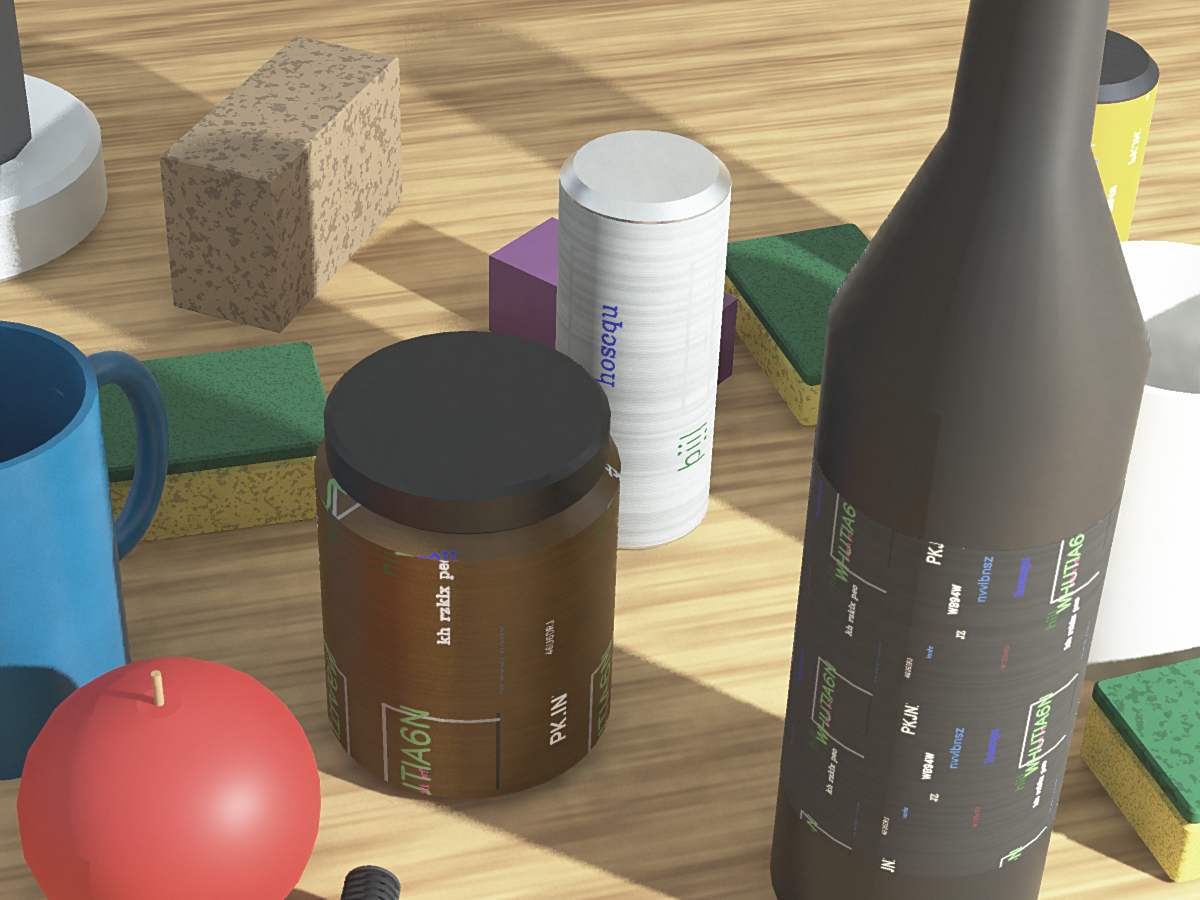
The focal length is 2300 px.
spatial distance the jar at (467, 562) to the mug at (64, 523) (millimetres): 116
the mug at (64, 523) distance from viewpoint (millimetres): 636
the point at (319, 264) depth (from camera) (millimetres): 883
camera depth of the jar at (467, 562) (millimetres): 612
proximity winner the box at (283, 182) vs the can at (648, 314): can
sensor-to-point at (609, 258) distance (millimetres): 697
